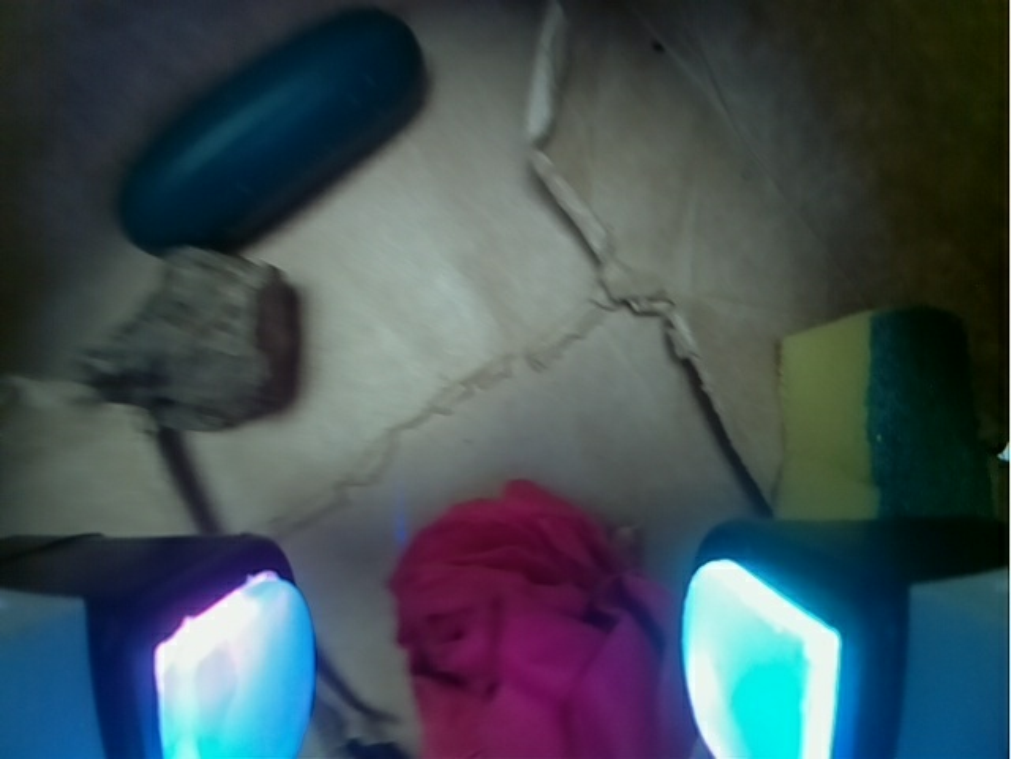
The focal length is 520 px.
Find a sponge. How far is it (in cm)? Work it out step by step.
Position in the image: (879, 415)
Edges: (783, 415), (973, 410)
Apparent size = √((973 - 783)² + (415 - 410)²) = 190 px
Physical size ≈ 3.7 cm
Distance = focal length × physical size / apparent size = 520 × 3.7 / 190 = 10.1 cm
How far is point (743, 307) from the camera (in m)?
0.13
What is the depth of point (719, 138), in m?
0.13
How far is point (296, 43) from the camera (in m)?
0.10
